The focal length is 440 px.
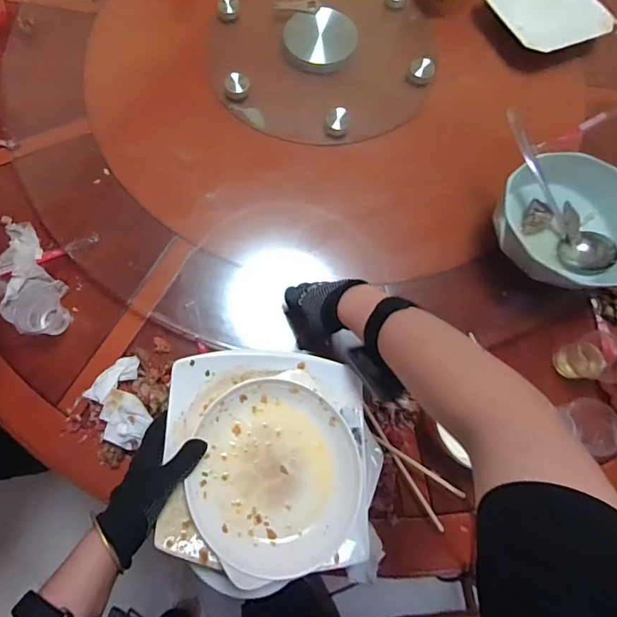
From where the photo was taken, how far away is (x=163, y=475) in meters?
0.480

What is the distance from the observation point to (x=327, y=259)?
73.9 centimetres

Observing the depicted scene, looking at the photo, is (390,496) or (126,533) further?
(390,496)

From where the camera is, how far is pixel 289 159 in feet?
2.356

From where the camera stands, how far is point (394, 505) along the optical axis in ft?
2.192

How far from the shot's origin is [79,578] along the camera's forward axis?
1.383 feet

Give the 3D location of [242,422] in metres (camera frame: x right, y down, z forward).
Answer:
(-0.083, 0.127, 0.534)

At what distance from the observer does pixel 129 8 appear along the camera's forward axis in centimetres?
84.5

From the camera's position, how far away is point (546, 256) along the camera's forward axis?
2.459 feet

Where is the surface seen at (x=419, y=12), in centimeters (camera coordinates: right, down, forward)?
(23.1, -62.7, 87.6)

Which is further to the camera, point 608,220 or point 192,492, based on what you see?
point 608,220

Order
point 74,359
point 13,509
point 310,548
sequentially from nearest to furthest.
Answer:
point 310,548 < point 74,359 < point 13,509

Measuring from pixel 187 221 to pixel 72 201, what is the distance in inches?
8.05

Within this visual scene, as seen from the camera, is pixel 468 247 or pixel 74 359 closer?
pixel 74 359

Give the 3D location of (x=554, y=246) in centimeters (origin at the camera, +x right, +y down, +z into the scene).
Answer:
(37.0, -10.7, 74.4)

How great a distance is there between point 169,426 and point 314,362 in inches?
7.28

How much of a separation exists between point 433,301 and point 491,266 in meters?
0.108

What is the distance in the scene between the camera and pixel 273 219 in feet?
2.385

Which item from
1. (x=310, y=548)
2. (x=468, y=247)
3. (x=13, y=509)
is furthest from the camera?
(x=13, y=509)

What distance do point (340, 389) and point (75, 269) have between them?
18.07 inches

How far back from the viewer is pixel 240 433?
531 mm

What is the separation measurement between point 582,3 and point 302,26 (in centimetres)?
53.9

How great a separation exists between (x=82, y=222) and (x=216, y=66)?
0.408 metres
